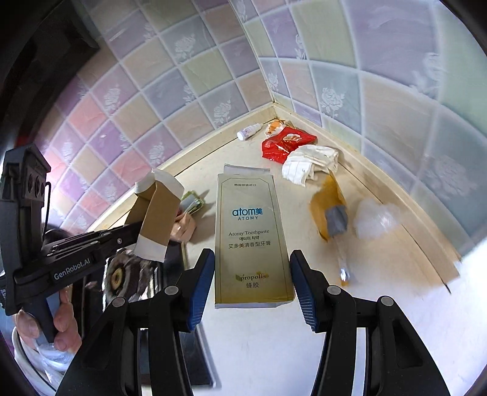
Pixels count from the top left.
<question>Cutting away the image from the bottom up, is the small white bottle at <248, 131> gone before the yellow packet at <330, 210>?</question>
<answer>No</answer>
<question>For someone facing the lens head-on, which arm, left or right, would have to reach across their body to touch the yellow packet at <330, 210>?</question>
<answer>Right</answer>
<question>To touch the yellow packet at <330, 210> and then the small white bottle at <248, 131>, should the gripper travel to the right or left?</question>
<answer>Left</answer>
